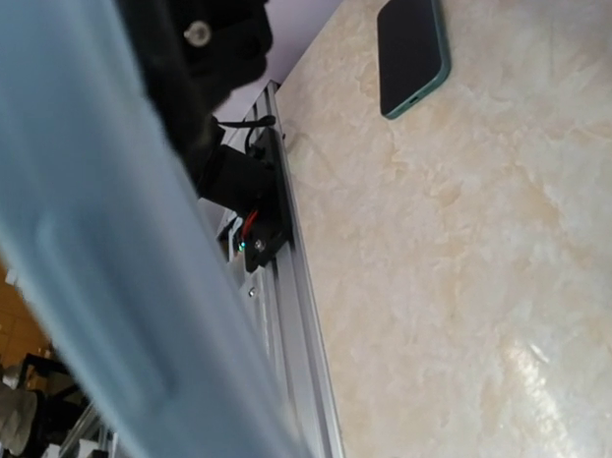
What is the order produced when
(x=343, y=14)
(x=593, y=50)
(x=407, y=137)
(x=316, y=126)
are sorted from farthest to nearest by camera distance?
1. (x=343, y=14)
2. (x=316, y=126)
3. (x=407, y=137)
4. (x=593, y=50)

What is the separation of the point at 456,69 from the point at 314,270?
0.195m

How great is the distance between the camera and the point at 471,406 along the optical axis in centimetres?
24.0

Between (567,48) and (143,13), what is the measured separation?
27.3cm

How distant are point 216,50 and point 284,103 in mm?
497

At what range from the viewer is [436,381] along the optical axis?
0.266 m

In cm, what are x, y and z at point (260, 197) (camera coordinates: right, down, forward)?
(-4.8, -3.4, 52.9)

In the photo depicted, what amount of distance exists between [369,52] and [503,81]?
0.660 ft

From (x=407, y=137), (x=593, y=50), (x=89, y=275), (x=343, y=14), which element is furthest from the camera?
(x=343, y=14)

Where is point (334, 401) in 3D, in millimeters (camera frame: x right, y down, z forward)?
(19, 117, 331)

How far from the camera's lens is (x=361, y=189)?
40.2 cm

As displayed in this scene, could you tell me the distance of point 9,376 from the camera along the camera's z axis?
2.766 m

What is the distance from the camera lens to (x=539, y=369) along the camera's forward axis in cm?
21.7

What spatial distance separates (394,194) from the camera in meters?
0.363

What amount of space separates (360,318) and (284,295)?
0.113 metres

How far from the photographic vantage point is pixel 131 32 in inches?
2.84

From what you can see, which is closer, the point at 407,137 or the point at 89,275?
the point at 89,275

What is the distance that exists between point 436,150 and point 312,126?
0.699 ft

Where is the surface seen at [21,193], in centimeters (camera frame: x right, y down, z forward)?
(-1.9, -0.2, 3.0)

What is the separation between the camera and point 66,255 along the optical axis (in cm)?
3.2

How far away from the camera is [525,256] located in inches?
9.73

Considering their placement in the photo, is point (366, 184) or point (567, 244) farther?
point (366, 184)
